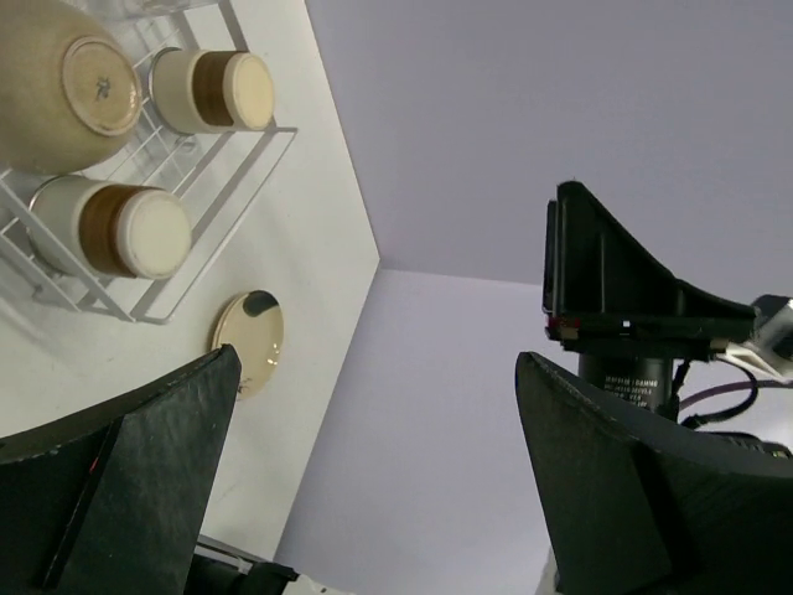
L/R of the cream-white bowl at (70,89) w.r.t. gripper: left
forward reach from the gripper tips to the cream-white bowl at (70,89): 19.8cm
